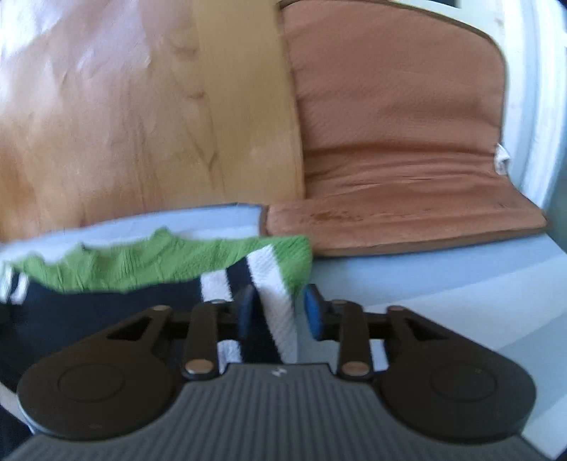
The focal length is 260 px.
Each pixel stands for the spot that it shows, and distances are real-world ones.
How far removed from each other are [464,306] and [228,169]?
10.90 inches

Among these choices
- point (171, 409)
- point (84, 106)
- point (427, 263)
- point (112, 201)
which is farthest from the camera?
point (112, 201)

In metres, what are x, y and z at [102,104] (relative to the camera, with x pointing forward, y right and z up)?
(0.248, -0.220, 0.157)

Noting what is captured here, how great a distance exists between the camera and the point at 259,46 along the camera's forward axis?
0.223 metres

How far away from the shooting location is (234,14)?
7.93 inches

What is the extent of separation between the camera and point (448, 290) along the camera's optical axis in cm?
16.4

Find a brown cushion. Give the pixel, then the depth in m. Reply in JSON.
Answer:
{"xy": [407, 141], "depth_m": 0.280}

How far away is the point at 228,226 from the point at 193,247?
57mm

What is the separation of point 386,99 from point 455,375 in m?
0.288

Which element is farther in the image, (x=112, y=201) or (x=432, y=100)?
(x=112, y=201)

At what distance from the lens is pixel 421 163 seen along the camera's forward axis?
0.290 metres

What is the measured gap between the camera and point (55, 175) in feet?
0.965

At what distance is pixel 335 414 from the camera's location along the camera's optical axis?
0.139 ft

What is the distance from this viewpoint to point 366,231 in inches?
8.78

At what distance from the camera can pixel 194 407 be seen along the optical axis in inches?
1.70

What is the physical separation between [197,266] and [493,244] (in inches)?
11.04

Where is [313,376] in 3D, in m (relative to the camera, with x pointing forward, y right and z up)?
(0.054, 0.008, -0.035)

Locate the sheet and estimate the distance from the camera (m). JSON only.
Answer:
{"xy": [460, 283], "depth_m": 0.166}

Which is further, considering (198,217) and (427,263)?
(198,217)

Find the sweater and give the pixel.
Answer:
[106, 304]
